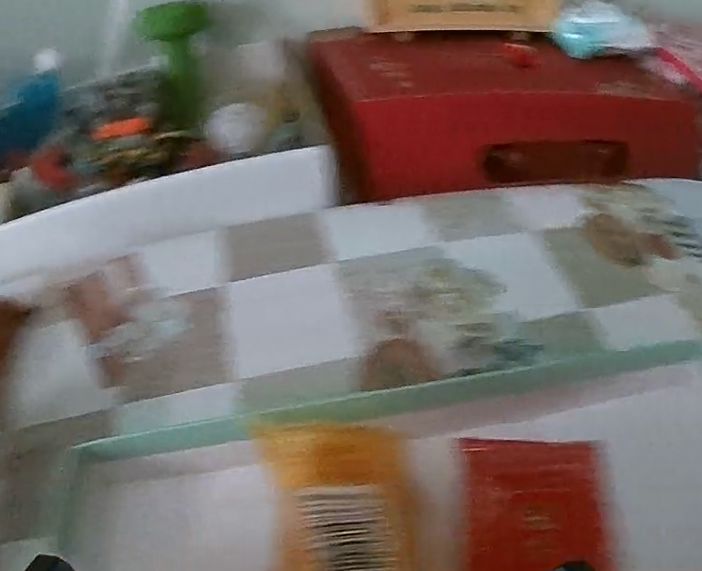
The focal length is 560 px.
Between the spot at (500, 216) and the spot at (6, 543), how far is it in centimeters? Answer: The spot at (6, 543) and the spot at (500, 216) are 32.6 cm apart.
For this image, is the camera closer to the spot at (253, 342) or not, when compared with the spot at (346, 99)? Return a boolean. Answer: True
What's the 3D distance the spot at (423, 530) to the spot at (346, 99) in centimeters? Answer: The distance of the spot at (423, 530) from the spot at (346, 99) is about 34.2 cm.
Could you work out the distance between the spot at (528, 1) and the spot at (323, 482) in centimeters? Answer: The direct distance between the spot at (528, 1) and the spot at (323, 482) works out to 53.8 cm.
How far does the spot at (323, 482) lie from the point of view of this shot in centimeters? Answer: The distance between the lens and the spot at (323, 482) is 16.8 cm.
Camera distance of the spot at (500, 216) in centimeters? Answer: The spot at (500, 216) has a depth from the camera of 34.2 cm.
